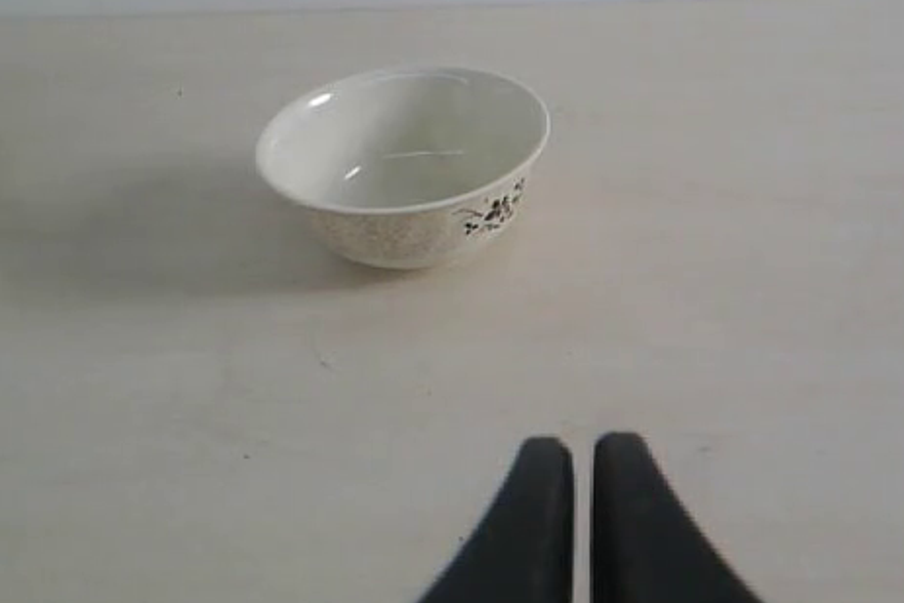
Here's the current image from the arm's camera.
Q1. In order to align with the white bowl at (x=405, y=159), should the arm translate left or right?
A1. Left

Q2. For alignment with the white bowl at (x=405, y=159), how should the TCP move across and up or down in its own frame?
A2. Left by 8.5 centimetres / down by 5.2 centimetres

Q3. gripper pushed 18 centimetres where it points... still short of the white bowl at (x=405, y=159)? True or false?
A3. True

